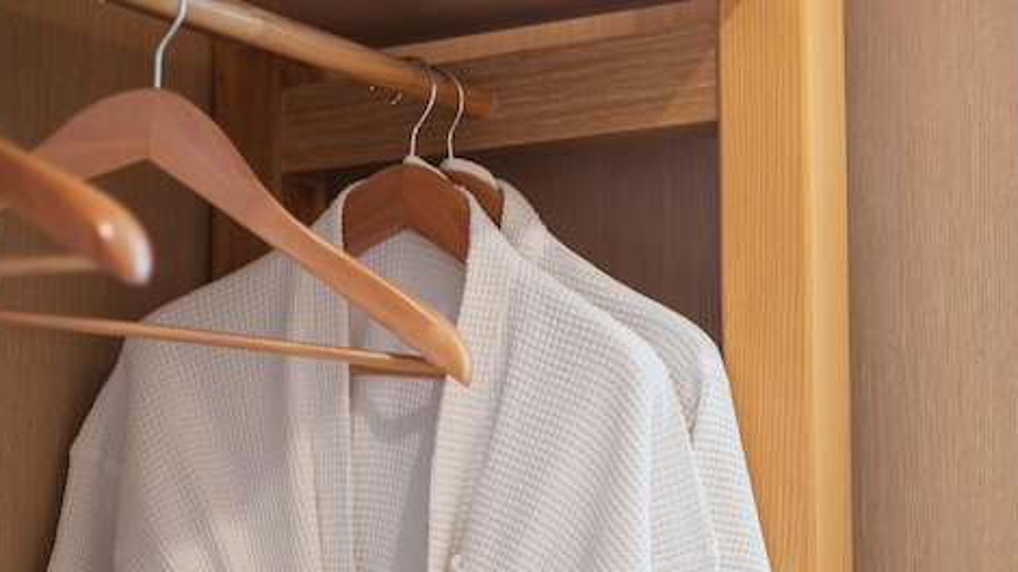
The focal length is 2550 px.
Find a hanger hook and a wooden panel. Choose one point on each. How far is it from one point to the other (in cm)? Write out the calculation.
Hanger hook: at (429, 100), depth: about 217.5 cm
Wooden panel: at (529, 102), depth: about 222.6 cm
Gap in the image plane: about 8.4 cm
Depth gap = 222.6 - 217.5 = 5.1 cm
Distance = sqrt(gap in the image plane^2 + depth gap^2) = sqrt(8.4^2 + 5.1^2) = 9.8 cm
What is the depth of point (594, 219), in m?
2.33
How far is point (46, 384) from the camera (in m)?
2.23
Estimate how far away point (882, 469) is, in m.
2.27
